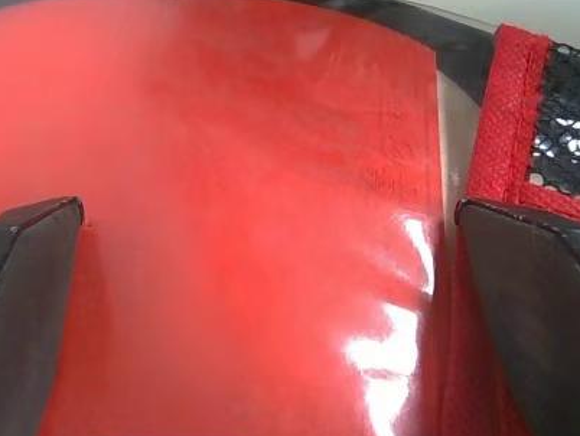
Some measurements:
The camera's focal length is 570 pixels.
At what distance from the camera does the surface at (x=277, y=67) appear? Answer in a sentence.
The surface at (x=277, y=67) sits about 13.2 centimetres away.
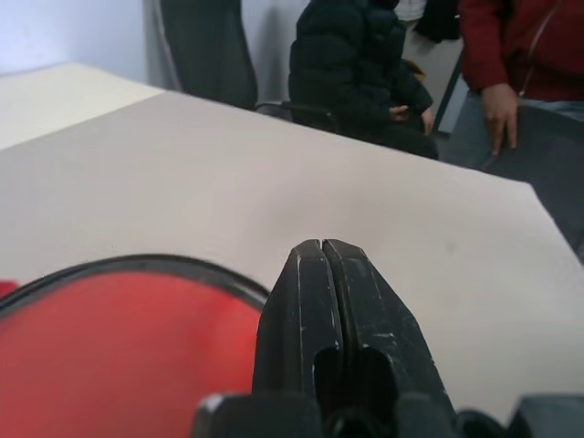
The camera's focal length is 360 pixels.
At what distance from the camera does the surface at (x=432, y=408) appear? Answer in a sentence.
The surface at (x=432, y=408) sits about 5.3 centimetres away.
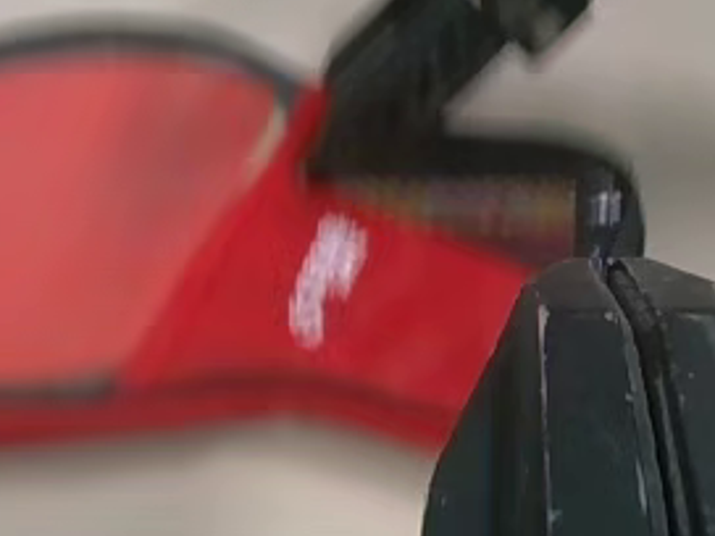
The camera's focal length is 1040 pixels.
At what distance from the camera does the surface at (x=203, y=245) appear? Answer in a sentence.
The surface at (x=203, y=245) sits about 35.0 centimetres away.
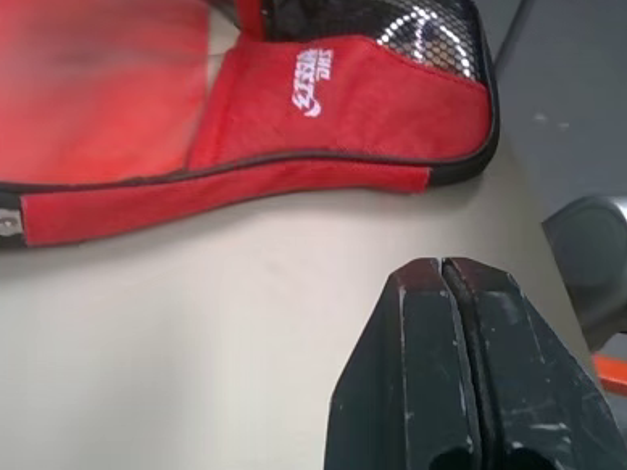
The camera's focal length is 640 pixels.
At what distance from the camera does the surface at (x=186, y=164) appear? Answer in a sentence.
The surface at (x=186, y=164) sits about 25.5 centimetres away.
